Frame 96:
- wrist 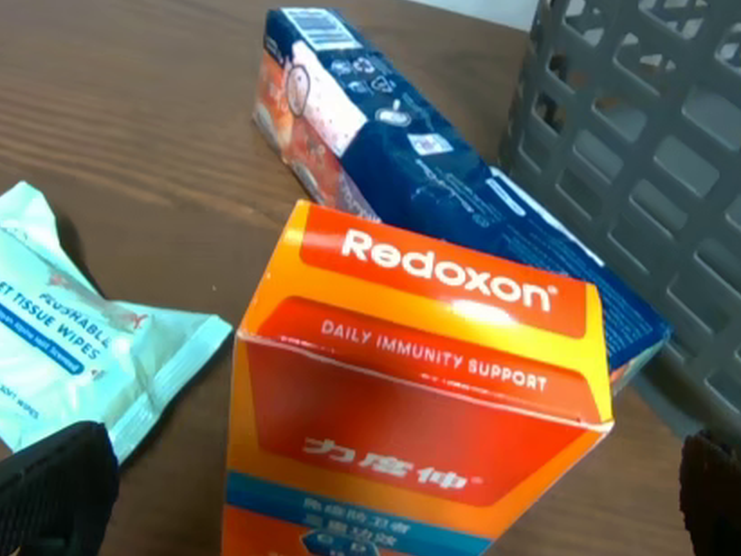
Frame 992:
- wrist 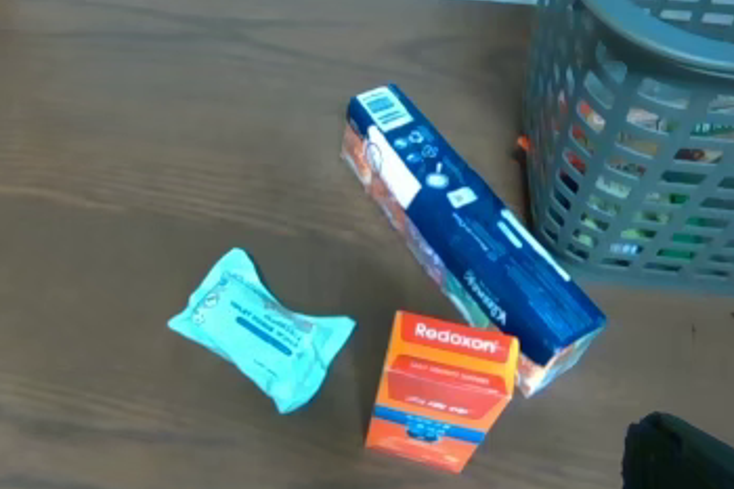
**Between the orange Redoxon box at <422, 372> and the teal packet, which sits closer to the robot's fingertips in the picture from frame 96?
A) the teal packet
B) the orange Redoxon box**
B

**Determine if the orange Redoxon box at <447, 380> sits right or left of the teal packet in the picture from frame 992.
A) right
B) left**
A

